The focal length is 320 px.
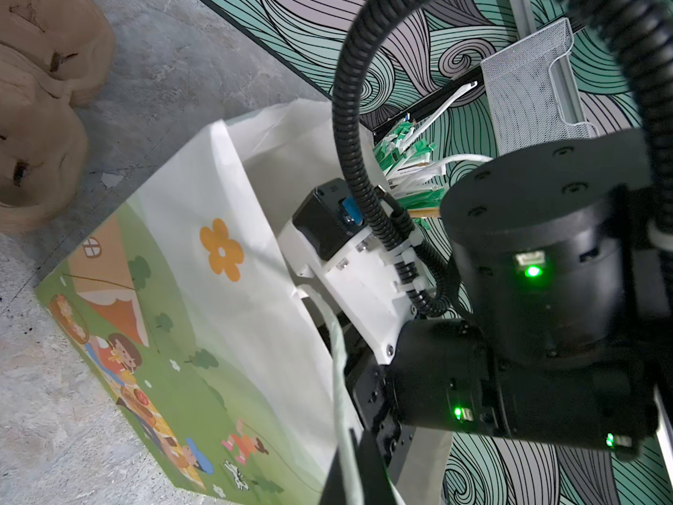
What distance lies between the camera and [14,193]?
10.05 inches

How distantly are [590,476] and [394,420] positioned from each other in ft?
2.037

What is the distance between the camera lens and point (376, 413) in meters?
0.157

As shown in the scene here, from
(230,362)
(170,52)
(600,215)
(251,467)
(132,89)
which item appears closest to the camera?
(600,215)

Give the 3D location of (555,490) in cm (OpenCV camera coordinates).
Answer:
(41.0, 41.5, 55.5)

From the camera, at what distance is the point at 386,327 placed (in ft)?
0.556

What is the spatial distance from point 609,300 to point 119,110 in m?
0.448

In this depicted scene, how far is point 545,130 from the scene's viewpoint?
1.825 feet

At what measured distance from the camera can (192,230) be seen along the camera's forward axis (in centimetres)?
13.4

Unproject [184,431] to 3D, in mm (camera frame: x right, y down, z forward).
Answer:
(-109, 121, 230)

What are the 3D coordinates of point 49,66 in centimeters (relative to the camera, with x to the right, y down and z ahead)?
(-25.3, -15.3, 29.8)

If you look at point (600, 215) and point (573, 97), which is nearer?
point (600, 215)

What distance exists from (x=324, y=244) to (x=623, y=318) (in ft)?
0.407

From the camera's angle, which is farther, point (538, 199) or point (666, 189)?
point (538, 199)

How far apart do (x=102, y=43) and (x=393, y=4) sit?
338mm

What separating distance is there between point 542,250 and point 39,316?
0.356 meters

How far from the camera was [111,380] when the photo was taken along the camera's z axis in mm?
268

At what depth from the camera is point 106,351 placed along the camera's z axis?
0.806 ft

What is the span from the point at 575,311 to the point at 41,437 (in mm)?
360

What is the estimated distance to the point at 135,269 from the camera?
0.183 metres

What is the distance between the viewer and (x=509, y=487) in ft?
1.975

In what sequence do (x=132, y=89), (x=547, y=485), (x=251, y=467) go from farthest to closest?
1. (x=547, y=485)
2. (x=132, y=89)
3. (x=251, y=467)

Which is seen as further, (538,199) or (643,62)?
(538,199)
